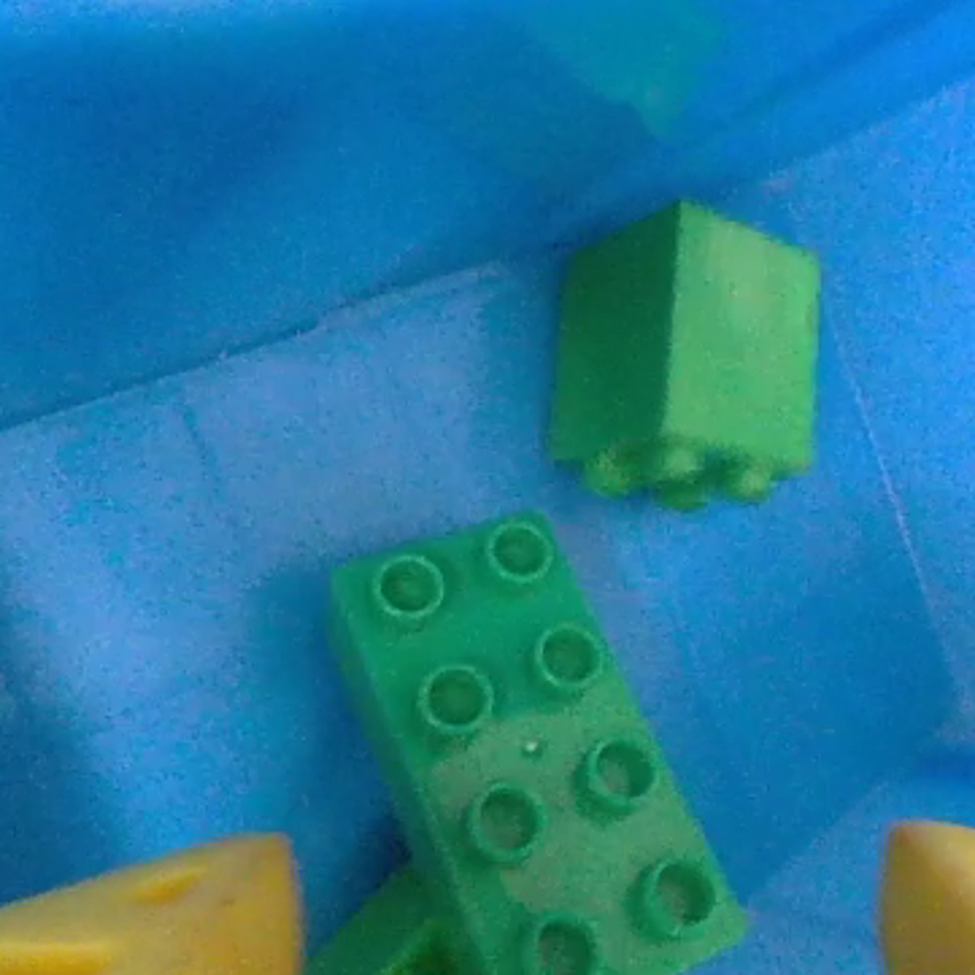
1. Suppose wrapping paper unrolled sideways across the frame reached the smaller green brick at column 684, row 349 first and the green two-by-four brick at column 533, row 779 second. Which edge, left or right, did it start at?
right
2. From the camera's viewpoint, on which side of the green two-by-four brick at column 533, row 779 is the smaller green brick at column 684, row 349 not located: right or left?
left
